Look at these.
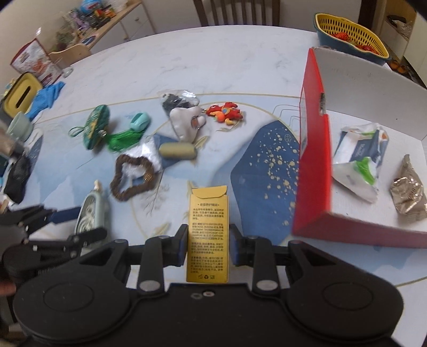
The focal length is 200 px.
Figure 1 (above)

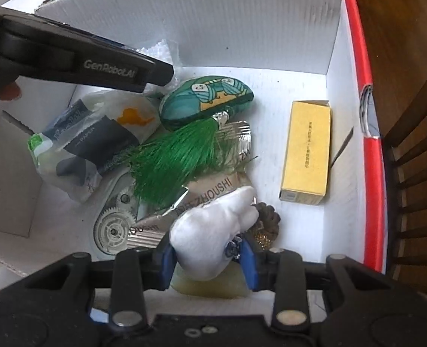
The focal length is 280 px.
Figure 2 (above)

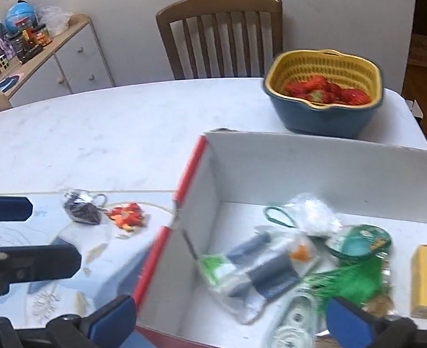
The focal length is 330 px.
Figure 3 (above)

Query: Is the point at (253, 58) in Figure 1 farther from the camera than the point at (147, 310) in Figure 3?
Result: Yes.
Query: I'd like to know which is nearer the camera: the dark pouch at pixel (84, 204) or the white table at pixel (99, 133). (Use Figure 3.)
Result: The dark pouch.
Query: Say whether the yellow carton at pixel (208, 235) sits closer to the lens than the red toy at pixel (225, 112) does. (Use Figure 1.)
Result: Yes.
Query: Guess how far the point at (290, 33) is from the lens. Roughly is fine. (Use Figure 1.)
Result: About 373 millimetres.
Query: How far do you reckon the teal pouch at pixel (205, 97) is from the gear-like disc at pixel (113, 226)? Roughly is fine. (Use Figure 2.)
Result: About 117 millimetres.
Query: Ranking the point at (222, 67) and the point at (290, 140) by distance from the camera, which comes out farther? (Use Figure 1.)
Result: The point at (222, 67).
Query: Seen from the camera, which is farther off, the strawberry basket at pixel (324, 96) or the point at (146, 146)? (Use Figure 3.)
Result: The point at (146, 146).
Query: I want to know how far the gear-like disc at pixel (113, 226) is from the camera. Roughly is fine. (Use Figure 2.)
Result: About 203 millimetres.
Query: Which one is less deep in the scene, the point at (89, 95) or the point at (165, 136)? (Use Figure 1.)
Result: The point at (165, 136).
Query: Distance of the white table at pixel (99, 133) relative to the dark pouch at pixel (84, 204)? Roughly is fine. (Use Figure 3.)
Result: About 199 millimetres.
